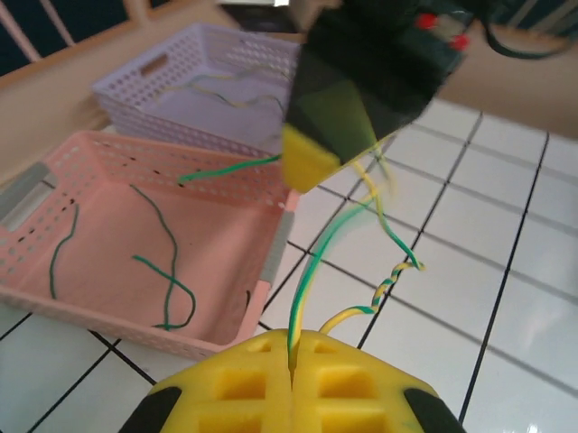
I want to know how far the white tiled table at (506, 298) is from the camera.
Close to 37.3 cm.
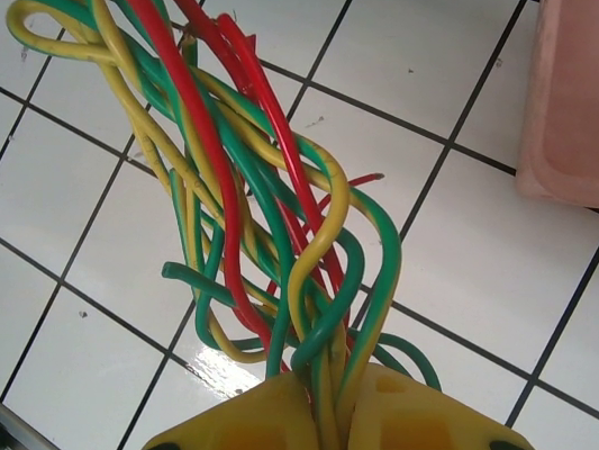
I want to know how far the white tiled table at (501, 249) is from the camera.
Close to 24.7 cm.
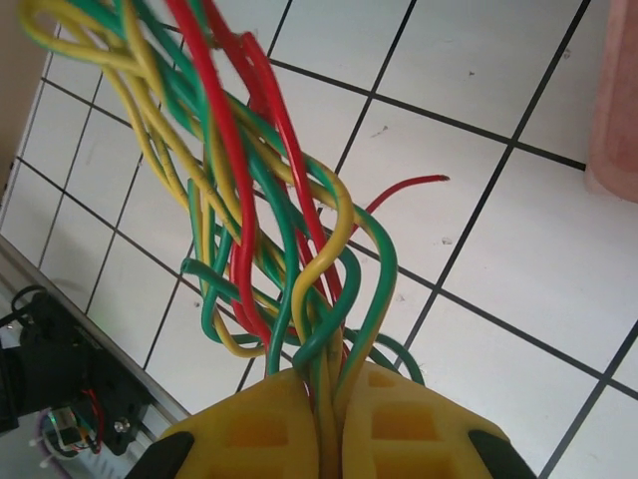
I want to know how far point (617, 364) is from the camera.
Close to 20.9 cm.
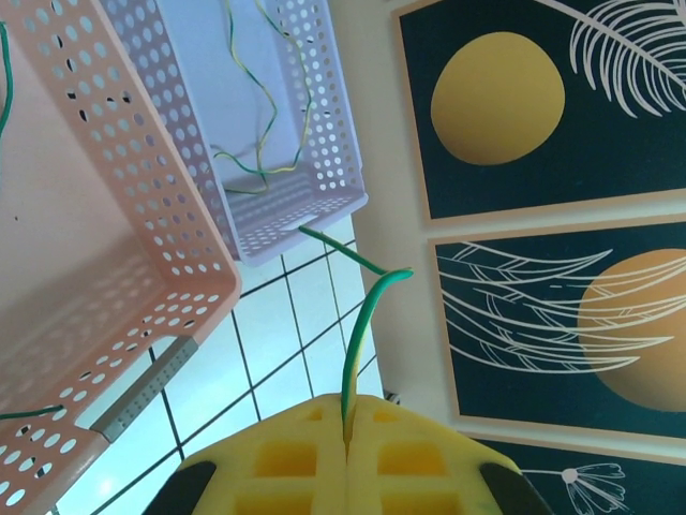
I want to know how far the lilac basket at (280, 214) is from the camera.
Close to 50.3 cm.
